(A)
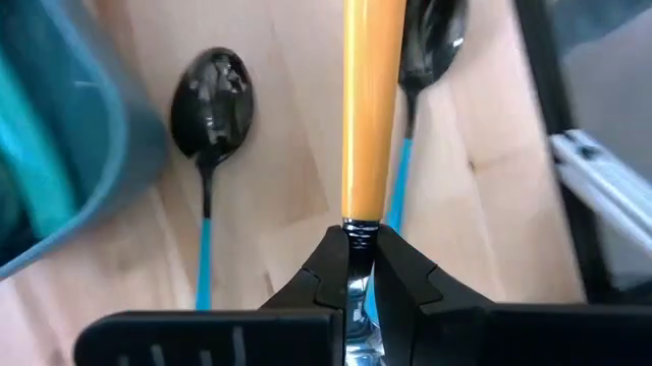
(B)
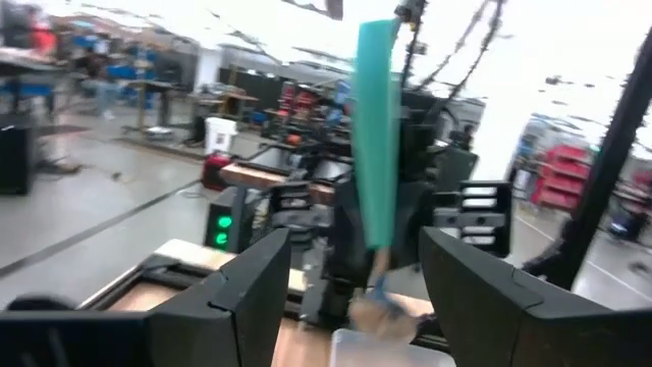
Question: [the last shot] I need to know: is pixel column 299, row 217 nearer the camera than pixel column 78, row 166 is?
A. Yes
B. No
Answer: A. Yes

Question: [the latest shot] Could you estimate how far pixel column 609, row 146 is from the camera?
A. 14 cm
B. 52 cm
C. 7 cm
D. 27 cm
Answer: B. 52 cm

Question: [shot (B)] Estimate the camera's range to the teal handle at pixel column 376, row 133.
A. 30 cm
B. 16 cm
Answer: B. 16 cm

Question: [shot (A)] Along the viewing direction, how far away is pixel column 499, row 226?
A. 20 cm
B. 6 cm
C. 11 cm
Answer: A. 20 cm

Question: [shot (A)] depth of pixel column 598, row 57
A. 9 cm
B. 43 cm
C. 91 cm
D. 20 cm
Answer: D. 20 cm

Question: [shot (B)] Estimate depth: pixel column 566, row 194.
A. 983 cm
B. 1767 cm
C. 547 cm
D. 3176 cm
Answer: C. 547 cm

